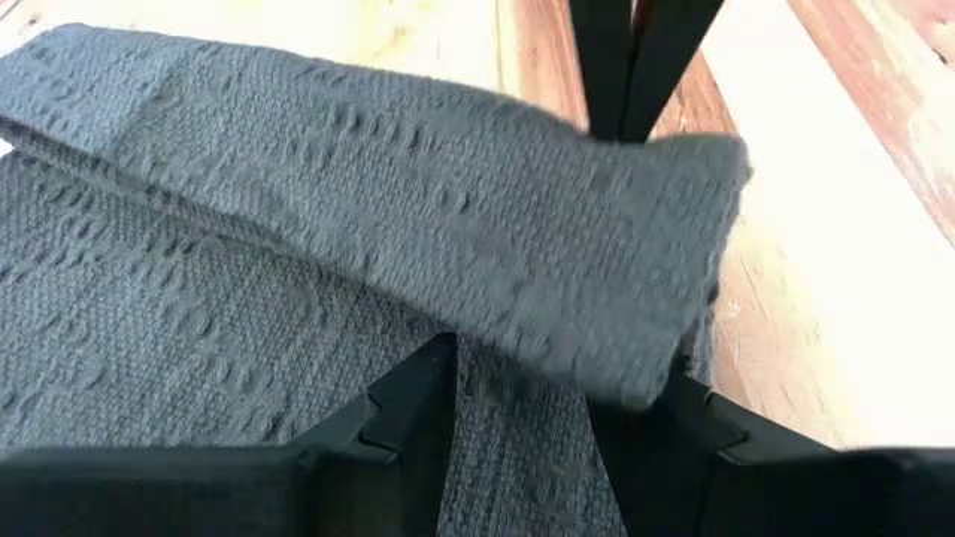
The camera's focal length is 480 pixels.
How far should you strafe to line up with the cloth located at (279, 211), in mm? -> left by 62
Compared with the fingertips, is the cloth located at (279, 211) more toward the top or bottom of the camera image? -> top
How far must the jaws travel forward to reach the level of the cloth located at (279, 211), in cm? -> 2.4
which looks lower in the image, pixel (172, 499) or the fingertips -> pixel (172, 499)
